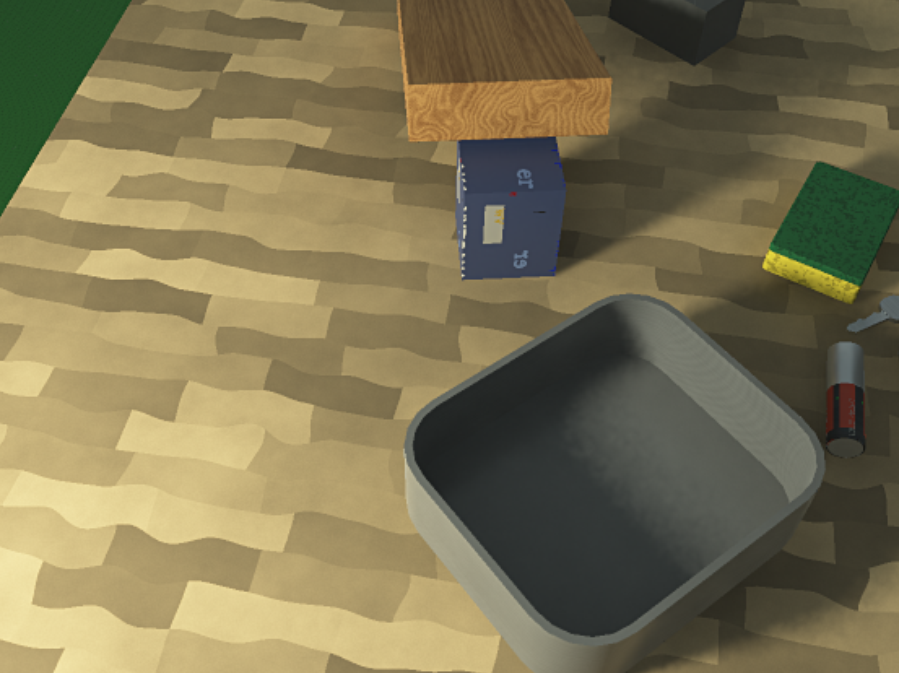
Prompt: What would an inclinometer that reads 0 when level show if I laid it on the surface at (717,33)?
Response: Approximately 90°.

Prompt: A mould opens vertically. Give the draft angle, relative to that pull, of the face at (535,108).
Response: Approximately 20°.

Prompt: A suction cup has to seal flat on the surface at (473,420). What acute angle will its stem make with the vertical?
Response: Approximately 90°.

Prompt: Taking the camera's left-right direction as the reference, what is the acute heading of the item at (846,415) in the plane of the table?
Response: Approximately 77°.

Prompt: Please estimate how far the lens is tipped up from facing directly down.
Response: Approximately 38°.

